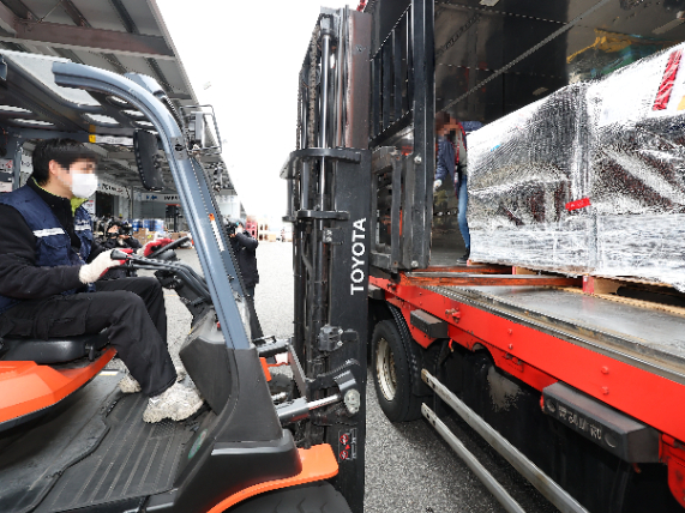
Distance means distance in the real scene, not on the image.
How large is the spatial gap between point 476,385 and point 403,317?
0.82 meters

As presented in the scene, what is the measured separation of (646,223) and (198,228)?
2.06 meters

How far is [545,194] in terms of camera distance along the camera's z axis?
2525 millimetres

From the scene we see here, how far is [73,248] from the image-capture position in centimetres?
229

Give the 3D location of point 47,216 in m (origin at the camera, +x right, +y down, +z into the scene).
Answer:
(-1.46, -0.20, 2.00)

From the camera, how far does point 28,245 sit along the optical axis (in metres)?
1.88

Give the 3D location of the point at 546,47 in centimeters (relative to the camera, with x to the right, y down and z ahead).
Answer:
(257, -263, 512)

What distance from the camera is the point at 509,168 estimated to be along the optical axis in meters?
2.81

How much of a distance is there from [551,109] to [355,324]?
1765 mm

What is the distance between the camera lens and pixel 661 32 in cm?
477

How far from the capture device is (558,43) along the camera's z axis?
16.6 feet

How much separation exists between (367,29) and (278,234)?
29938 millimetres

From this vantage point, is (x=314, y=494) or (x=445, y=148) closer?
(x=314, y=494)

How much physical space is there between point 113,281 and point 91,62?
20.2 feet

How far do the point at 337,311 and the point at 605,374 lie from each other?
3.74 ft

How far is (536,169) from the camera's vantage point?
2553mm

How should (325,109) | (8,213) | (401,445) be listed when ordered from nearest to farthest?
(8,213)
(325,109)
(401,445)

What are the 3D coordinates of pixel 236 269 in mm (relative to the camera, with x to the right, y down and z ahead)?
(-555, 67, 2138)

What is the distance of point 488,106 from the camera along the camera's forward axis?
6.87 m

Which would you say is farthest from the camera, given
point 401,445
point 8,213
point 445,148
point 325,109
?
point 445,148

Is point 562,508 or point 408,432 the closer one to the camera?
point 562,508

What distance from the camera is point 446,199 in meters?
7.76

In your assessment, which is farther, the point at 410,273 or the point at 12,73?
the point at 410,273
